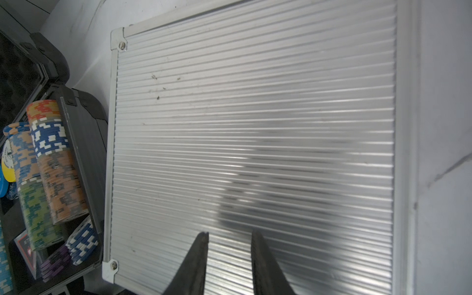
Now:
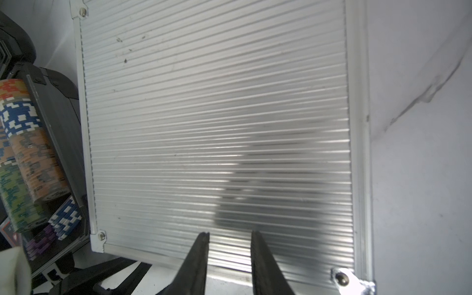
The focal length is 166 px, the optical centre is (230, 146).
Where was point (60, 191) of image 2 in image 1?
[80, 213]
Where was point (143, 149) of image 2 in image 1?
[171, 189]
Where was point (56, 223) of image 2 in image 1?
[73, 247]
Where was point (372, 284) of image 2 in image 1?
out of view
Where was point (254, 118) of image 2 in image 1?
[292, 173]
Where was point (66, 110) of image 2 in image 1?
[92, 131]
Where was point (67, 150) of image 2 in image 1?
[90, 172]
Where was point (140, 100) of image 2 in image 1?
[172, 139]
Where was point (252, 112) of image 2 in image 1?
[291, 167]
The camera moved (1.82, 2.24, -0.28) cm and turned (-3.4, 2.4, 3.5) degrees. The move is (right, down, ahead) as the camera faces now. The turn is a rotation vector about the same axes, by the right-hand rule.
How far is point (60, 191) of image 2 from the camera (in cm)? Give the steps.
Same point in image 1: (80, 213)
Lens distortion: small, but non-square pixels can throw off triangulation
Depth by eye: about 18.4 cm
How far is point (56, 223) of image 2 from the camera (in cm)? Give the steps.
Same point in image 1: (73, 247)
Lens distortion: small, but non-square pixels can throw off triangulation
Depth by eye: about 17.1 cm
